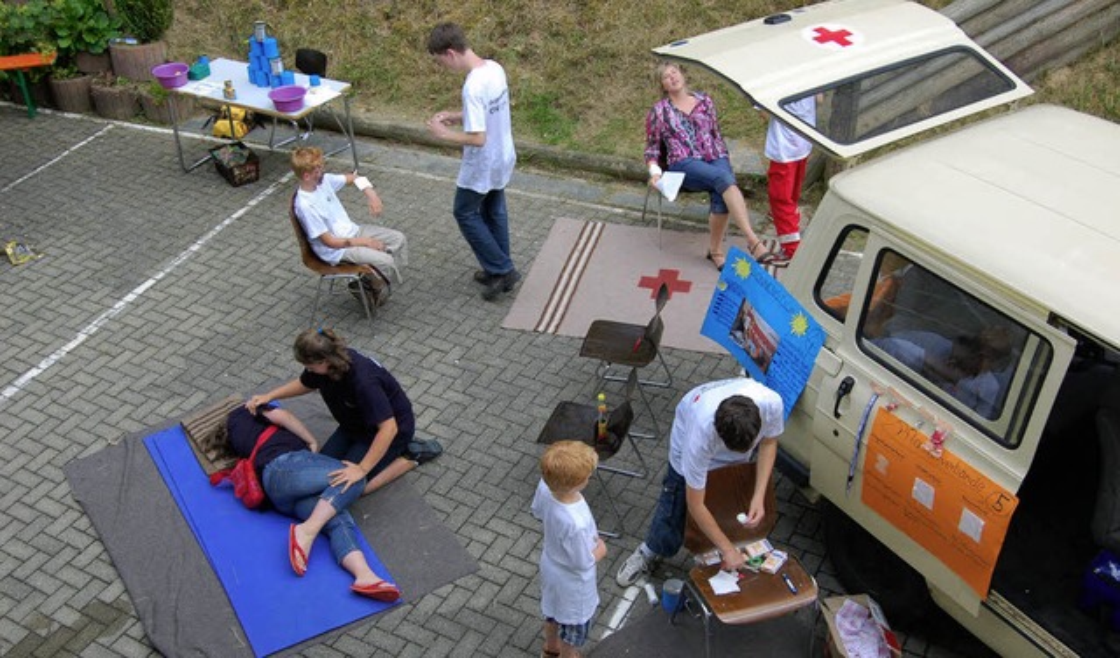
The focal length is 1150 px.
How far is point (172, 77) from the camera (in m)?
9.980
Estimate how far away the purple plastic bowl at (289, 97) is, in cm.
959.0
